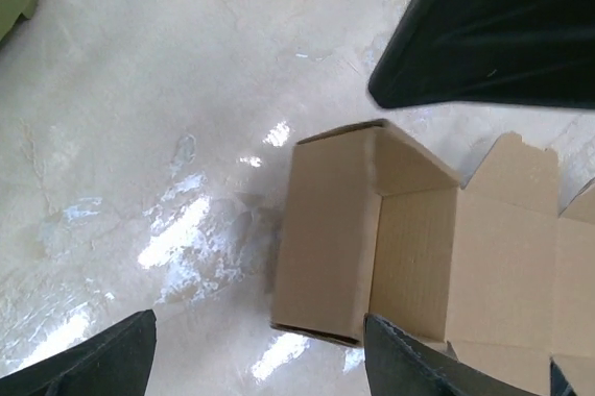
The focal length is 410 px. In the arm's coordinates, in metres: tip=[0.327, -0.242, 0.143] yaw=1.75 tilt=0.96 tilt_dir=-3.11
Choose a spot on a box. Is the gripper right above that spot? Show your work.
Box: pixel (476, 266)
Going straight down, the gripper lands at: (224, 308)
Offset right in the picture ≈ 0.161 m
Offset up in the picture ≈ 0.029 m
Picture right, in the arm's axes = (cos(yaw), sin(yaw)) = (cos(1.75), sin(1.75)) = (-0.178, 0.984)
Picture up, in the arm's axes = (-sin(yaw), cos(yaw)) = (-0.984, -0.178)
Move = offset right · picture right + offset up · picture up = 0.161 · (-0.178, 0.984) + 0.029 · (-0.984, -0.178) = (-0.057, 0.153) m
Goal = tip + move = (0.327, -0.242) + (-0.057, 0.153) = (0.270, -0.089) m
Length of the move = √((-0.057)² + 0.153²) = 0.163 m
Lined up (within 0.02 m)? 0.163 ≥ 0.02, so no
